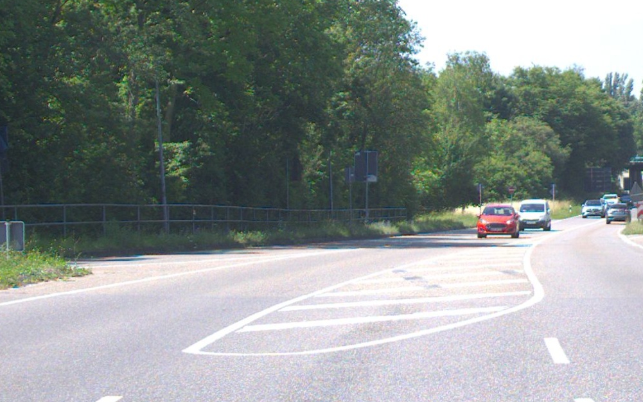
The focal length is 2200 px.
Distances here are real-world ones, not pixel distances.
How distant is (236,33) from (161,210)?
21.8 feet

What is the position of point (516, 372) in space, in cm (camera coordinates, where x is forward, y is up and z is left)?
(1735, -135, -154)

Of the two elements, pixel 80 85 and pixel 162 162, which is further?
pixel 162 162

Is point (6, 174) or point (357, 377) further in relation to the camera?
point (6, 174)

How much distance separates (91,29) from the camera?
6456 cm

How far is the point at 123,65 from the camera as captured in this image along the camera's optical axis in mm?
63221

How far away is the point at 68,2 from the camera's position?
65.5 meters

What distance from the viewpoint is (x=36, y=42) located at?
2492 inches

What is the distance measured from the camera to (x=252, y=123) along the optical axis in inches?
3041

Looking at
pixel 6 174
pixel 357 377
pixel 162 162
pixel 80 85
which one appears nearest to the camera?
pixel 357 377

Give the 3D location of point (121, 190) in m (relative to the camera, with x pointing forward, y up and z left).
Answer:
(65.20, 0.32, 5.88)

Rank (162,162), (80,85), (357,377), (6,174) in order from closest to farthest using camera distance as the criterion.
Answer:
(357,377)
(6,174)
(80,85)
(162,162)

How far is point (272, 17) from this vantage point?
236 ft

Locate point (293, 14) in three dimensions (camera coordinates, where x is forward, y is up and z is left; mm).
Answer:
(72404, 6090, 921)

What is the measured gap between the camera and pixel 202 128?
77123mm

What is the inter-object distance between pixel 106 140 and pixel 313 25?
58.4 ft

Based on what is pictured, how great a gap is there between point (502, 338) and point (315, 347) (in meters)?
2.18

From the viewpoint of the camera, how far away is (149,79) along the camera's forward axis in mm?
63376

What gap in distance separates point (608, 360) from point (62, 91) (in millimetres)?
45195

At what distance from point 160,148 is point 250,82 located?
10294 millimetres

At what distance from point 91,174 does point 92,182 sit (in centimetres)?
32

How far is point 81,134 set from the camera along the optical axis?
6756 cm
